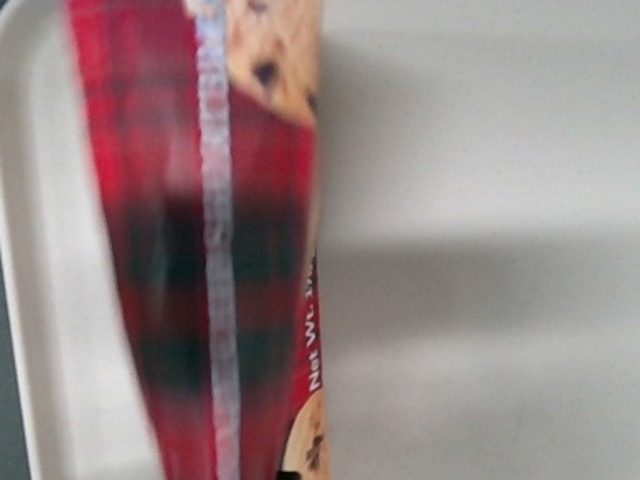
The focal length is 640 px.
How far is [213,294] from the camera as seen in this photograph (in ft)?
0.291

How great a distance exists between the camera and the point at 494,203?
0.199 meters

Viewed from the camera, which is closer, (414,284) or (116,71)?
(116,71)

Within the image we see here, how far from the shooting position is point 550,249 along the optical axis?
20.0 cm

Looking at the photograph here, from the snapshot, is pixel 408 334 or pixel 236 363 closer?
pixel 236 363

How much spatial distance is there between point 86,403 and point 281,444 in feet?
0.379

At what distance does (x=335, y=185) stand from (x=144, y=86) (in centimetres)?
11.6

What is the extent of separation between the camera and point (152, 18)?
8.3cm

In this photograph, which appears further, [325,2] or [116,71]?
[325,2]

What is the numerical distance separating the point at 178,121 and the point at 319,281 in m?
0.118

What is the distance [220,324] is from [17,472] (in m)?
0.149

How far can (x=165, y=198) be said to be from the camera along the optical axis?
0.086 meters

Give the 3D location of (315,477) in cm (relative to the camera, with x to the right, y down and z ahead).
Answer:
(-0.1, 6.8, 17.8)

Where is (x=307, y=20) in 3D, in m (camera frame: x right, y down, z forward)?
(-0.002, -0.030, 0.092)

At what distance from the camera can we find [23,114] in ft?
0.634

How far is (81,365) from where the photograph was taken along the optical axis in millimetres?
195

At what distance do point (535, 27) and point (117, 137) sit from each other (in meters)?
0.152

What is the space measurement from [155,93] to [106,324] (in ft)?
0.422

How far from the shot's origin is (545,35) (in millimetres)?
198

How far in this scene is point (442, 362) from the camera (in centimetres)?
20.0

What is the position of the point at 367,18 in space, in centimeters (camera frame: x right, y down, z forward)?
(1.4, -6.5, 19.5)
